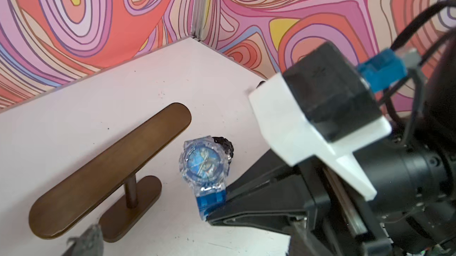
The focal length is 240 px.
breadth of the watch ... 3.5 centimeters
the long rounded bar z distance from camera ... 29.9 centimeters
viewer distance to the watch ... 18.1 centimeters
